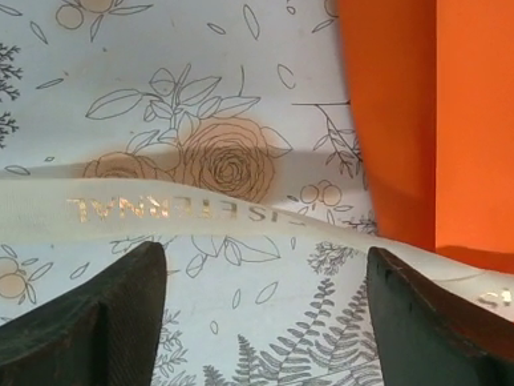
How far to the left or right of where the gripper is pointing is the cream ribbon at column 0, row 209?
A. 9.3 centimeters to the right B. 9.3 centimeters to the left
B
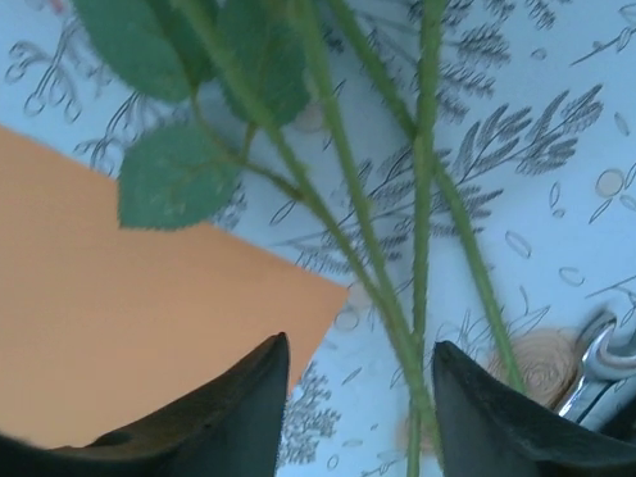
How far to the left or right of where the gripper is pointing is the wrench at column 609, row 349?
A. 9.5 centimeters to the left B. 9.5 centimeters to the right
B
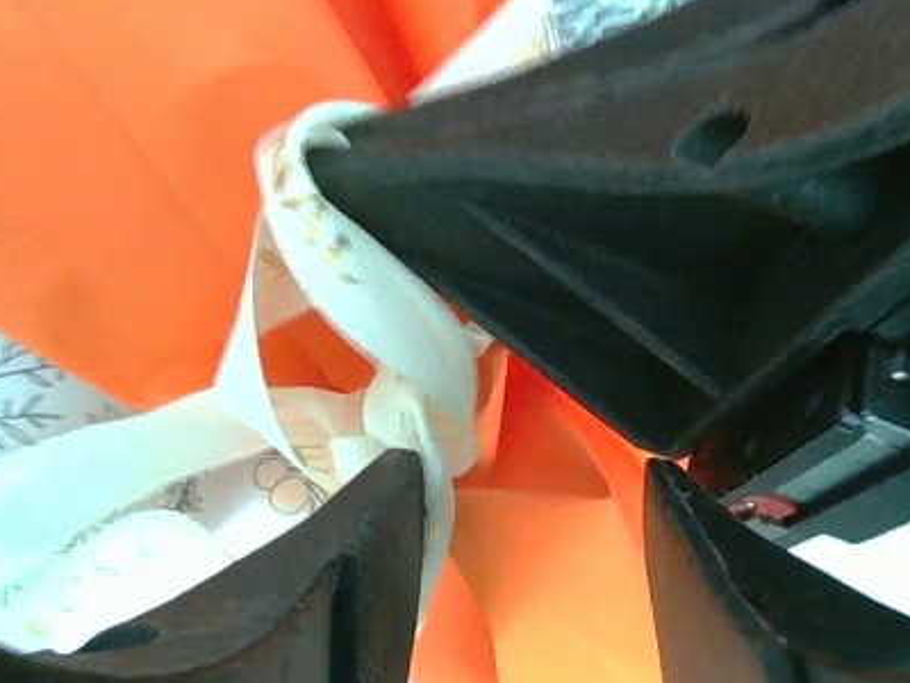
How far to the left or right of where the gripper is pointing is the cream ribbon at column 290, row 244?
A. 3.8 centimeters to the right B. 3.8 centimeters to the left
B
